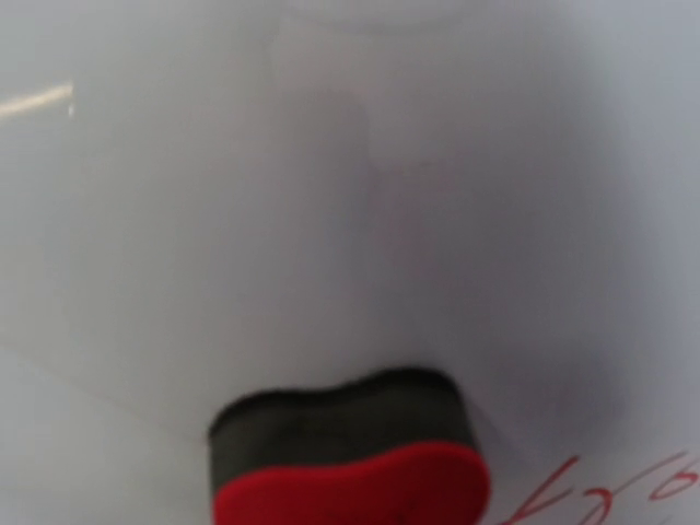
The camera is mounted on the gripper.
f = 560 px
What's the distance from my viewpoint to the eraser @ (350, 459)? 6.8cm
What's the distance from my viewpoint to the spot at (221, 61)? 6.4cm
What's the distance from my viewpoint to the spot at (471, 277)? 8.2cm
